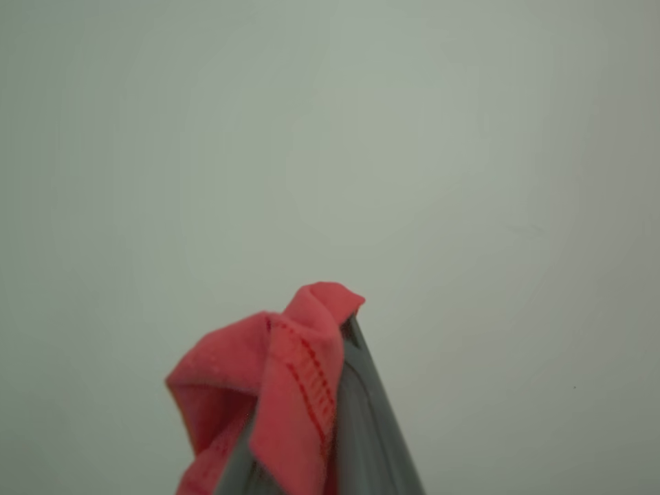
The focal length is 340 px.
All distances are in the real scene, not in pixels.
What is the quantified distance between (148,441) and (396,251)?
0.580 metres

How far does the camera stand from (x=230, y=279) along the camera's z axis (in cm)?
61.8

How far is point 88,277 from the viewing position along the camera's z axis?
608 mm

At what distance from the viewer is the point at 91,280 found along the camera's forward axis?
60.7 centimetres

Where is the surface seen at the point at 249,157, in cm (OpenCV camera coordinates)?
(-14.8, -16.5, 62.9)

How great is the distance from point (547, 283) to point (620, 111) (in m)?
0.365

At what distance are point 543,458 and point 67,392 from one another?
90.7cm

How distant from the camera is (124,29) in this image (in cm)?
62.3

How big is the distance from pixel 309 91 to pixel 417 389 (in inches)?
23.04

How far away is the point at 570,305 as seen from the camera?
24.77 inches

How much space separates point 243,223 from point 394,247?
0.928ft

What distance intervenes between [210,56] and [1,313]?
0.609m

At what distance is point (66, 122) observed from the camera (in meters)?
0.619

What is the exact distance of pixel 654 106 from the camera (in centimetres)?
65.2

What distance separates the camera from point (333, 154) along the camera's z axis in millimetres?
634

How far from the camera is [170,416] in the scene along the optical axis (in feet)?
1.945

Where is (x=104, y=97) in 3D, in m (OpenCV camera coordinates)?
(-0.410, -0.273, 0.622)

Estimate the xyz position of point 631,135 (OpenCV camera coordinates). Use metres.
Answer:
(0.586, -0.218, 0.651)
